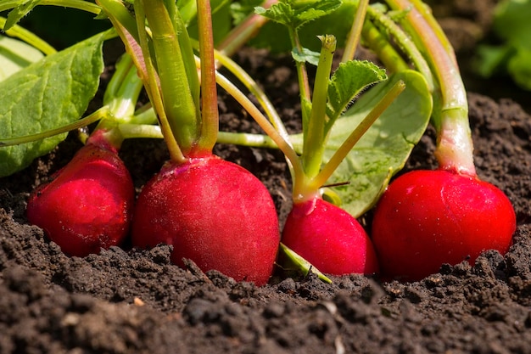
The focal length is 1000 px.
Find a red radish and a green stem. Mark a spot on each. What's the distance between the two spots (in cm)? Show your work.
Red radish: at (210, 218), depth ≈ 22.7 cm
Green stem: at (319, 111), depth ≈ 23.4 cm
Offset across the image ≈ 3.5 cm
Depth offset = 23.4 − 22.7 = 0.7 cm
Straight-line distance = √(offset across the image² + depth offset²) = √(3.5² + 0.7²) = 3.6 cm
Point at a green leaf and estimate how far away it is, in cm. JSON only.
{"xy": [377, 140], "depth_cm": 26.5}
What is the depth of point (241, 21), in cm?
28.0
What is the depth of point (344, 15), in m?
0.275
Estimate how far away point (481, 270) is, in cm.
22.9
